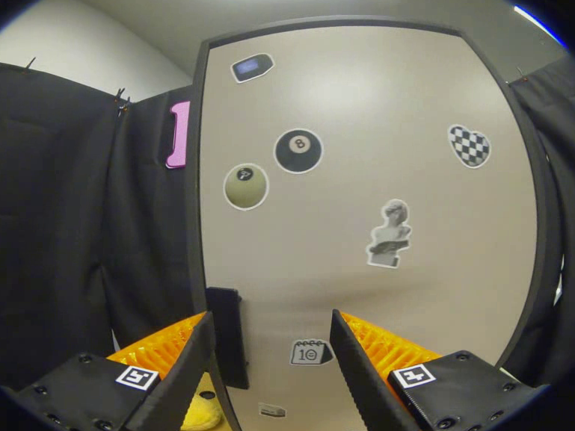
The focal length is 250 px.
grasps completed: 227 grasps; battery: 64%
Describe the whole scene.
A pale, dark-edged panel with several scattered stickers fills most of the view, with black fabric hanging on both sides. Two gripper fingers with orange pads reach in from the bottom. A pink object shaped like a number one is at the panel's left edge, and something yellow is partly visible at the bottom.
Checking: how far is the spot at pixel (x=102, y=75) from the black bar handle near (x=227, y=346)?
The distance is about 67 in.
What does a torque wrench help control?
How tightly a bolt is turned
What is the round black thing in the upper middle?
It is a sticker of a black eight ball.
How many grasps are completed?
227 grasps
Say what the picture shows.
A two-fingered gripper with orange ribbed pads faces a pale panel decorated with stickers.
